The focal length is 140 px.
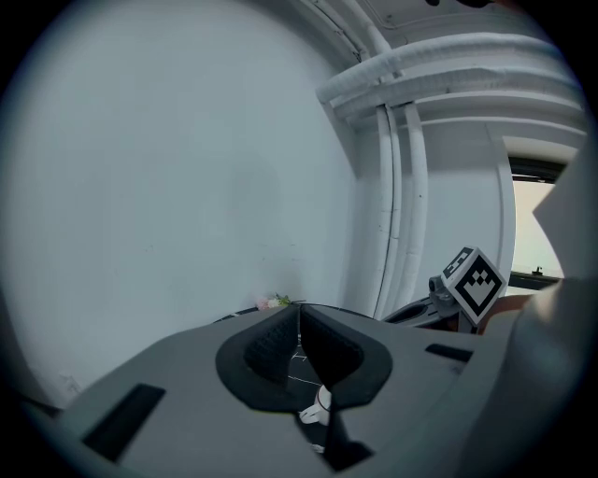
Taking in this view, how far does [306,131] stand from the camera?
710 millimetres

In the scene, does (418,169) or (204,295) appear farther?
(418,169)

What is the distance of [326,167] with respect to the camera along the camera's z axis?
0.849 m

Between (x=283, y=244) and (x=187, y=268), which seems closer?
(x=187, y=268)

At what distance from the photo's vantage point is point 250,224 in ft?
1.883

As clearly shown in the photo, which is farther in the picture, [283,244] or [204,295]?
[283,244]

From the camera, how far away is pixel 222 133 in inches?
17.33

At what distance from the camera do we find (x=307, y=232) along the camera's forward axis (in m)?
0.796

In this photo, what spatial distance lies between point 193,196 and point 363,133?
1420 millimetres

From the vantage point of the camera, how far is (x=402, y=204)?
71.1 cm

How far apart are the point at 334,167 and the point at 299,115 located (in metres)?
0.403

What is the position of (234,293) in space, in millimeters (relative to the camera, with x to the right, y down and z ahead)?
(-271, 236, 548)

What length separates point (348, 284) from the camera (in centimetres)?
116.6

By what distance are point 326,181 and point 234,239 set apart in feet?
2.157

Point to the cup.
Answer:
(322, 402)

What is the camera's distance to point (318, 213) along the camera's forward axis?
2.740 ft

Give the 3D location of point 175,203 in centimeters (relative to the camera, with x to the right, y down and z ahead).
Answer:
(-40.8, -11.7, 37.7)

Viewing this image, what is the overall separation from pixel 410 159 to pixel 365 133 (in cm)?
59.4
